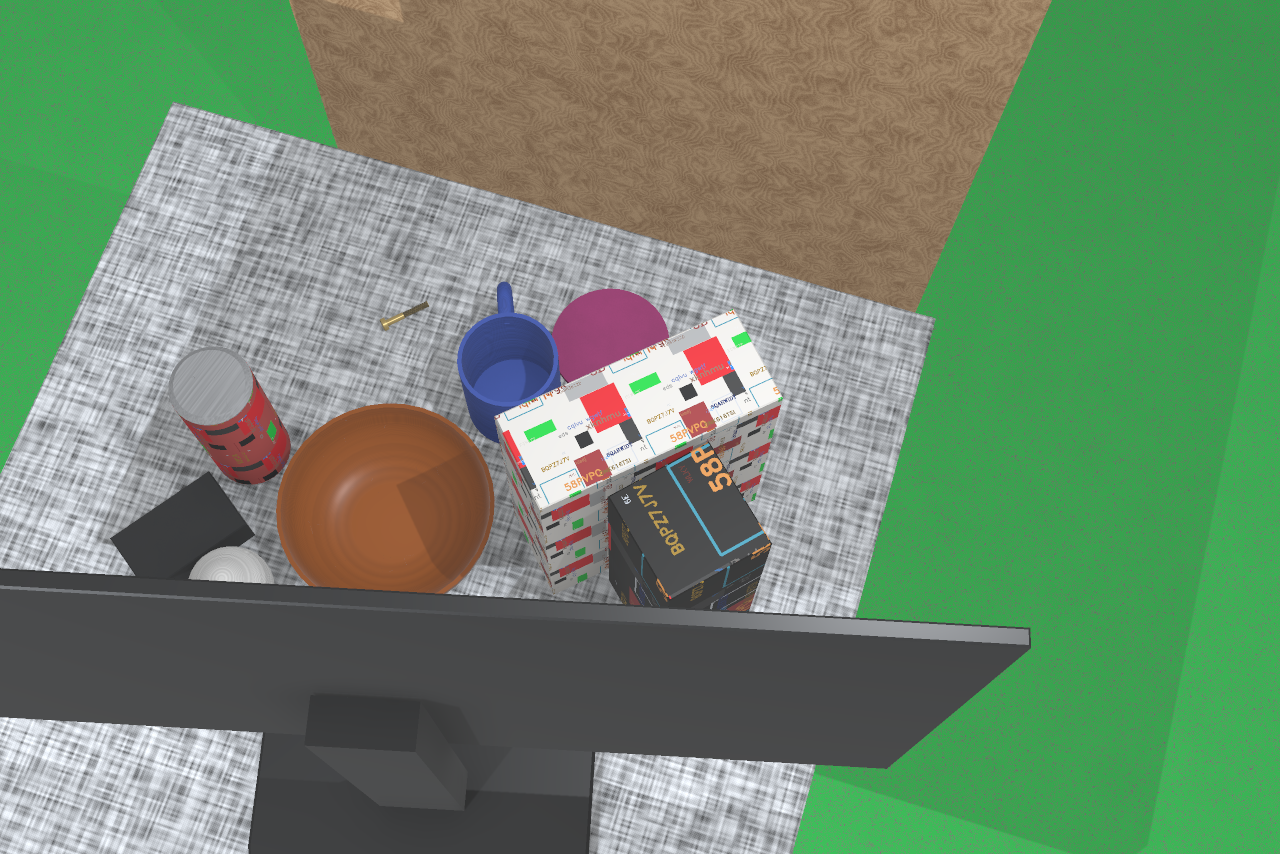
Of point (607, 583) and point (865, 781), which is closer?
point (607, 583)

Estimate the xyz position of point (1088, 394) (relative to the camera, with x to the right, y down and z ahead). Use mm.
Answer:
(534, -39, 1923)

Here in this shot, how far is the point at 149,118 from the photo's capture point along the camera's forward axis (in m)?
2.03

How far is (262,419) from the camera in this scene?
1053 mm

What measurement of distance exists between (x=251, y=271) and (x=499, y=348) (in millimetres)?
201

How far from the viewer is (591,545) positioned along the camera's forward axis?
40.85 inches

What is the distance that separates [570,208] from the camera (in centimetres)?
164.9

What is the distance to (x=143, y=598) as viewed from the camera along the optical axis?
622 millimetres

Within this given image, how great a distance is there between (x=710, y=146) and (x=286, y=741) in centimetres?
66.6

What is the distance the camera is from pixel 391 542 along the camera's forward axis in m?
1.12

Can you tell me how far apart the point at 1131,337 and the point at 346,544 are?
1167mm

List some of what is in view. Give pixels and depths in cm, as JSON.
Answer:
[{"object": "bolt", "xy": [402, 315], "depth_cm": 116.9}, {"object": "mug", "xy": [505, 363], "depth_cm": 116.1}]

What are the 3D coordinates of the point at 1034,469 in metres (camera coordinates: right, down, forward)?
(0.462, 0.050, 1.890)

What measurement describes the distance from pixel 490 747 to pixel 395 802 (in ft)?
0.24

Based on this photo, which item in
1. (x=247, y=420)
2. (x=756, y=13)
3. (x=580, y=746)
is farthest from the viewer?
(x=756, y=13)

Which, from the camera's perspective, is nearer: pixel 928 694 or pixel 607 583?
pixel 928 694

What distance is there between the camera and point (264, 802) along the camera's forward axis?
105.1cm

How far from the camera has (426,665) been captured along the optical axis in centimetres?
72.1
